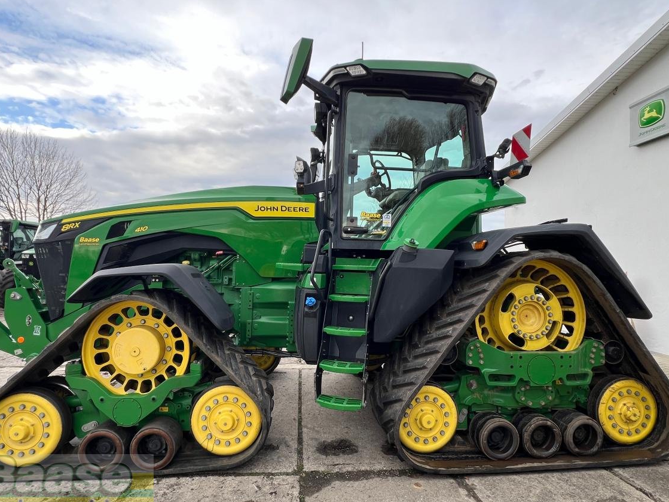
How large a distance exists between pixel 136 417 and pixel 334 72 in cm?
279

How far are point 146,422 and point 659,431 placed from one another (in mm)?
3659

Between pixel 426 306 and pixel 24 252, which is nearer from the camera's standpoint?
pixel 426 306

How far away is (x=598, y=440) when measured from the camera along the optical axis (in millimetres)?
2858

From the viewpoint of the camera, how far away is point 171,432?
2590 mm

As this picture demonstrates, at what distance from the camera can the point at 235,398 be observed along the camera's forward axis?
2.68 metres

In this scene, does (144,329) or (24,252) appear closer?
(144,329)

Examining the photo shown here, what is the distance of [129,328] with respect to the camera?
270cm

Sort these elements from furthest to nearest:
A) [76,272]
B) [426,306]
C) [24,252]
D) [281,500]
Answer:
[24,252] → [76,272] → [426,306] → [281,500]

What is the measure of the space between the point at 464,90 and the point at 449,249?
125 cm

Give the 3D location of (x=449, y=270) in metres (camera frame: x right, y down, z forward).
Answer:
(0.80, 0.13, 2.83)

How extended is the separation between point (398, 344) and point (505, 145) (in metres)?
1.74

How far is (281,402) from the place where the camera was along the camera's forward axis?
4.01 m

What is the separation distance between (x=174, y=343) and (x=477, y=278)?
217cm

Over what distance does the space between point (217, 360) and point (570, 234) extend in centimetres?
256

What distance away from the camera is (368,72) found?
9.77 ft

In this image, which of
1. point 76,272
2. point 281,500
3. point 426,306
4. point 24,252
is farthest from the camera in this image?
point 24,252

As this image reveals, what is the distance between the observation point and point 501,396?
288cm

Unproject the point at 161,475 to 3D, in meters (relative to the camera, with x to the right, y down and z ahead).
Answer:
(-1.13, 1.46, 2.56)

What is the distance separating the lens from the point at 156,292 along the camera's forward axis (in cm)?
277

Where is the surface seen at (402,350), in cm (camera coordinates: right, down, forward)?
(49, 73, 295)

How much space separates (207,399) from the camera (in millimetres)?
2667

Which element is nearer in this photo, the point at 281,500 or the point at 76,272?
the point at 281,500
